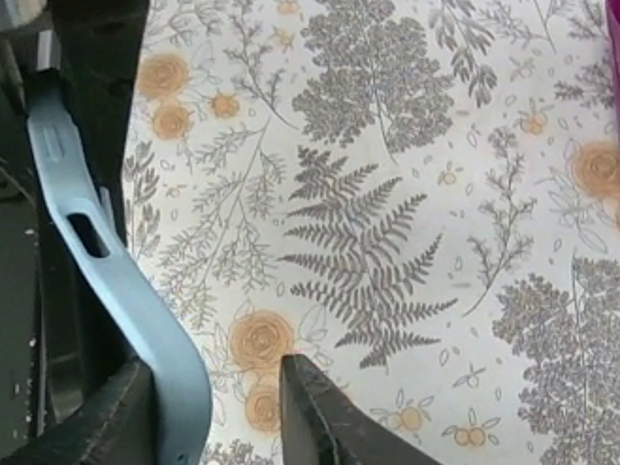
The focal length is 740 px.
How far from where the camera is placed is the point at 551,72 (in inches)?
20.26

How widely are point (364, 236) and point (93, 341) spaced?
33.0cm

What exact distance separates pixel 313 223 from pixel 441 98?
123 mm

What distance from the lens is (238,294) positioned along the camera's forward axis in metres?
0.46

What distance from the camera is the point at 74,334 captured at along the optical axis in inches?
6.02

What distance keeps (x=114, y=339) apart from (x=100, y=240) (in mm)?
24

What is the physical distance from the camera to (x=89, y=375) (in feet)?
0.48

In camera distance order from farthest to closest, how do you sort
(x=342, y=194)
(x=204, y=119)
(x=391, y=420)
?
(x=204, y=119)
(x=342, y=194)
(x=391, y=420)

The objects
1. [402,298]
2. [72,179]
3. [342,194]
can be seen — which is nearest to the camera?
[72,179]

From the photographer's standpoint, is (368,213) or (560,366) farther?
(368,213)

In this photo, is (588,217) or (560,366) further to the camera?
(588,217)

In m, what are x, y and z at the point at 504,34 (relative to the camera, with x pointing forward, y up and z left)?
(0.530, 0.134, -0.130)

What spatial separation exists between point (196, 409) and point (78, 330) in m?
0.03

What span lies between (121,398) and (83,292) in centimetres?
5.0

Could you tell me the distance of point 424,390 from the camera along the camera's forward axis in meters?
0.43

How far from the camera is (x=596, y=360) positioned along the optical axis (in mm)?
433

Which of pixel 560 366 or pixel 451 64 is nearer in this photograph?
pixel 560 366

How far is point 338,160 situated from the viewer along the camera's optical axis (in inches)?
19.56

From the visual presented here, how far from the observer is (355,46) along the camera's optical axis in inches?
21.04

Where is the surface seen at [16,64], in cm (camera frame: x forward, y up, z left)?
(21.1, 4.9, 8.6)

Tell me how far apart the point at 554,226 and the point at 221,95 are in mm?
238

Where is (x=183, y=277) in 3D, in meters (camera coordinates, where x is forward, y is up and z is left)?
(0.468, -0.029, 0.081)

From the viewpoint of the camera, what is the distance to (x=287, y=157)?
50.1cm
